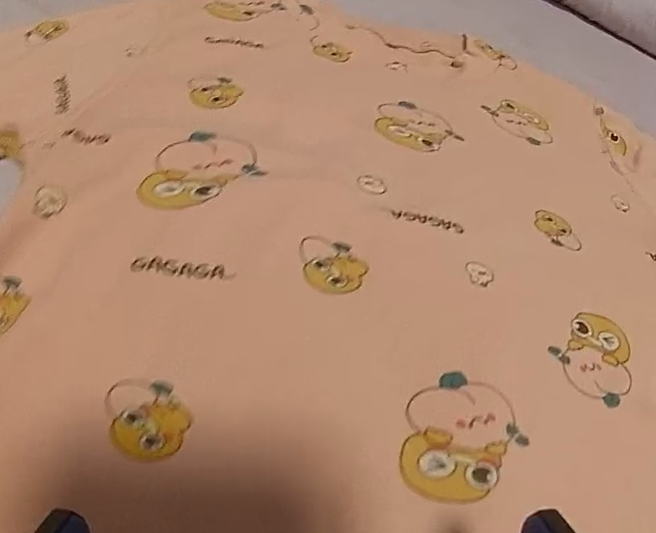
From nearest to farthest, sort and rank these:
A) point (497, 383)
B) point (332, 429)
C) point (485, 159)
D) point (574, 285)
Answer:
point (332, 429)
point (497, 383)
point (574, 285)
point (485, 159)

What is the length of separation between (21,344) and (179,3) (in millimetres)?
218

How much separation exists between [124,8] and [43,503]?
258 millimetres

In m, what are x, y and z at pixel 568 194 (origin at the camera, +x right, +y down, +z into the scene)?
(0.118, -0.040, 0.234)

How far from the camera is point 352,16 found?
0.958ft

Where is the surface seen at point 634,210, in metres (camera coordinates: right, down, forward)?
(0.165, -0.038, 0.244)

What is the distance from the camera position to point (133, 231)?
160 millimetres

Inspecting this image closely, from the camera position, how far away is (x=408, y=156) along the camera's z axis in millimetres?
216

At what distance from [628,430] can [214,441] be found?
0.15 metres

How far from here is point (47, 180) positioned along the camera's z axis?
164 millimetres

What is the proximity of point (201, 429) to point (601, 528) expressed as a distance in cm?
12.9

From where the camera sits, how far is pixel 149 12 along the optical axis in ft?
0.82

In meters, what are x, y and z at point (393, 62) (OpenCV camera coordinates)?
(0.035, -0.113, 0.265)

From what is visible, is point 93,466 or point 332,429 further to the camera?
point 332,429

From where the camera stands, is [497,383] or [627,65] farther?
[627,65]

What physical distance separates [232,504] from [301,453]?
23 mm

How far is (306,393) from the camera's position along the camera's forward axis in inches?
5.50

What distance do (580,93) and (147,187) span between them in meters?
0.28

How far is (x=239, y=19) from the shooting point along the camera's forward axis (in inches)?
10.09

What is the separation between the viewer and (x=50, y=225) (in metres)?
0.15

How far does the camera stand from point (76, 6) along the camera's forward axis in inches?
10.06

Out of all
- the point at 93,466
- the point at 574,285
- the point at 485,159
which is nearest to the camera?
the point at 93,466
